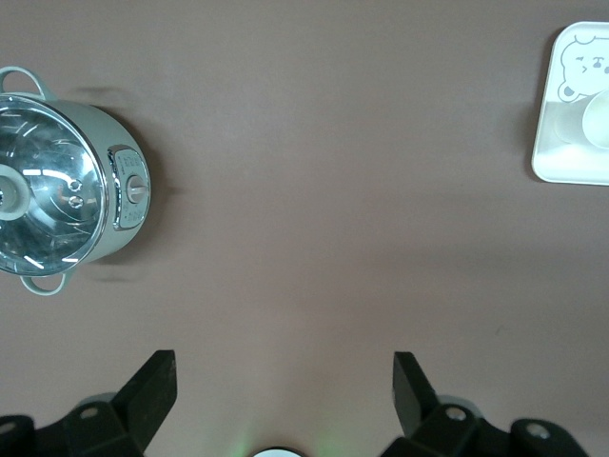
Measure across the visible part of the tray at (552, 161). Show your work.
Actual size ≈ 22.1 cm
Edge pixels: (570, 26), (570, 183)
Size in the image = 183 - 26 = 157 px
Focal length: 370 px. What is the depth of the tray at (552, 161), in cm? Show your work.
Distance = focal length · actual size / size in the image = 370 · 22.1 / 157 = 52.1 cm
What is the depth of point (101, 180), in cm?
47.5
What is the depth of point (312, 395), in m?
0.674
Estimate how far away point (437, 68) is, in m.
0.544
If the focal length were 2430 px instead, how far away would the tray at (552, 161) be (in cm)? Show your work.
Distance = focal length · actual size / size in the image = 2430 · 22.1 / 157 = 342.1 cm
